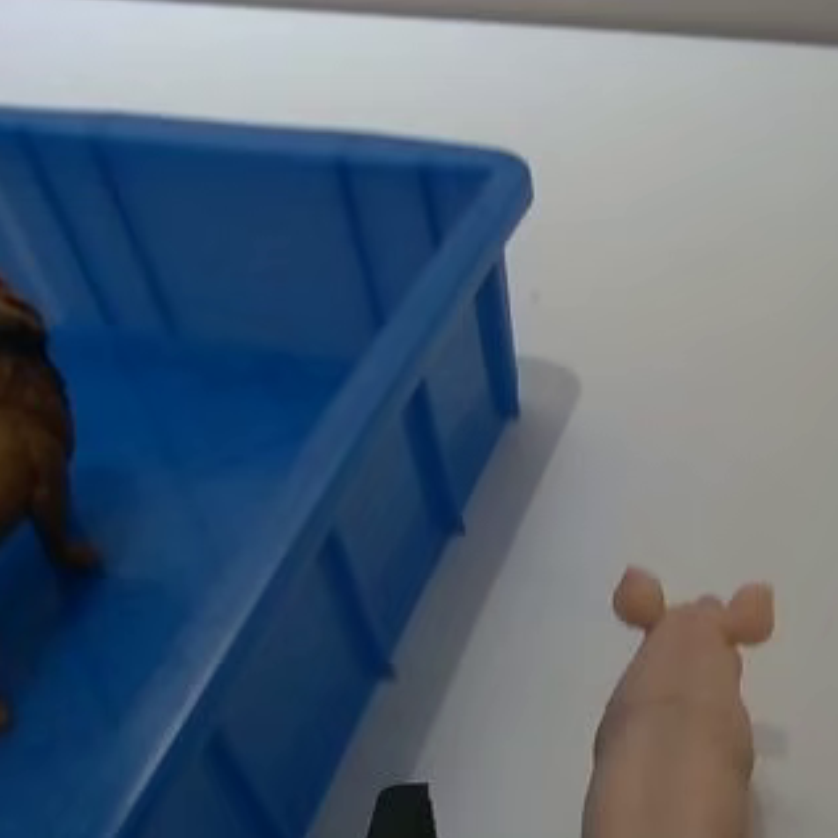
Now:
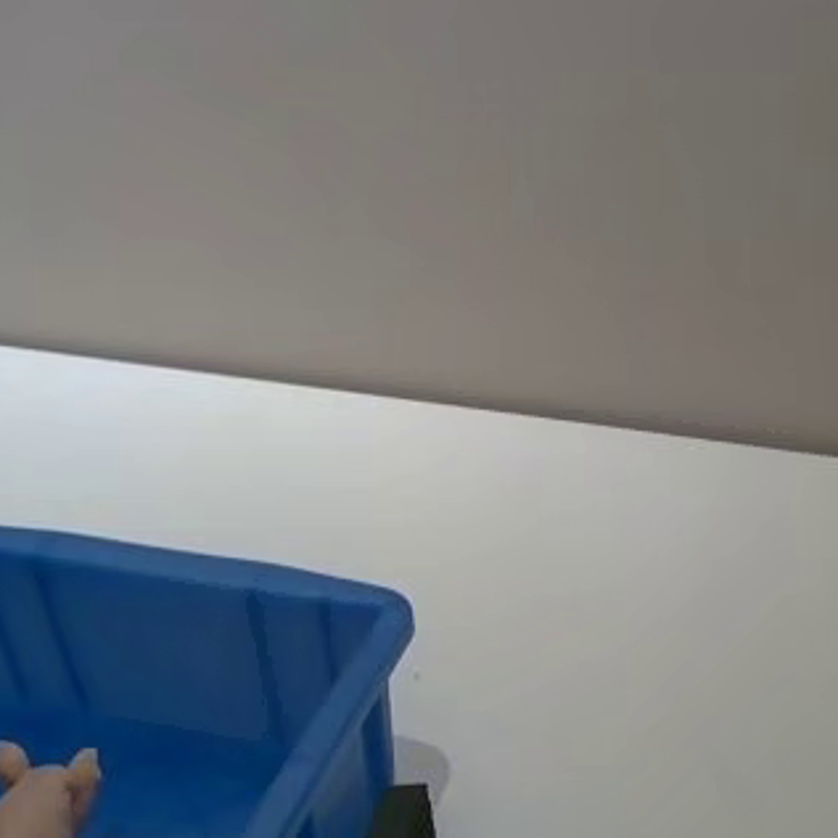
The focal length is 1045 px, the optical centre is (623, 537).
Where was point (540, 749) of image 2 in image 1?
[678, 366]
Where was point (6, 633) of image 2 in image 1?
[77, 242]
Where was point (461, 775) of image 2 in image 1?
[586, 397]
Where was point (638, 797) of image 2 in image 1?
[793, 412]
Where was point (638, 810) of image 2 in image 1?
[794, 426]
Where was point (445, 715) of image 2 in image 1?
[568, 334]
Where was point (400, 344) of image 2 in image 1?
out of view
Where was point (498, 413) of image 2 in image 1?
[609, 30]
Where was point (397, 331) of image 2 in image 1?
out of view
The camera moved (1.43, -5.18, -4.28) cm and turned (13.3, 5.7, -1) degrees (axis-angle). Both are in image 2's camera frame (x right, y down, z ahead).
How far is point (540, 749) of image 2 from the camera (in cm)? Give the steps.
Match in image 1: (678, 366)
Lens distortion: small
Corrected for the turn = (678, 366) rotated by (-13.3, -5.7, 1) degrees = (574, 610)
Shift in y = 610 - 749 = -139 px
Pixels from centre = 610 - 537 = 73 px
Depth = (focal length * move down - pixels from centre * move ahead) / shift = (1045 * (-5.18) - 73 * (-4.28)) / (-139) = (-5413.1 - (-312.44)) / (-139) = -5100.66 / (-139) = 36.7 cm
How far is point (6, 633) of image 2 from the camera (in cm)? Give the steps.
Match in image 1: (77, 242)
Lens distortion: small
Corrected for the turn = (77, 242) rotated by (-13.3, -5.7, 1) degrees = (-35, 472)
Shift in y = 472 - 633 = -161 px
Pixels from centre = 472 - 537 = -65 px
Depth = (focal length * move down - pixels from centre * move ahead) / shift = (1045 * (-5.18) - (-65) * (-4.28)) / (-161) = (-5413.1 - 278.2) / (-161) = -5691.3 / (-161) = 35.3 cm
